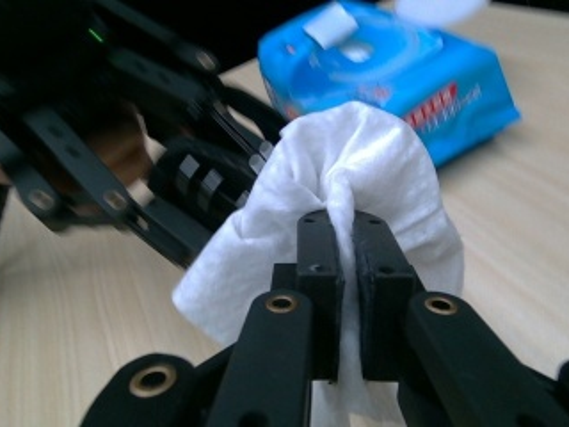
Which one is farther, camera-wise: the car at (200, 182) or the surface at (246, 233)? car at (200, 182)
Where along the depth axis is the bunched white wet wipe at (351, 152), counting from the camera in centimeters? 10.8
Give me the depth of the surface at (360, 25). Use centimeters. 34.3
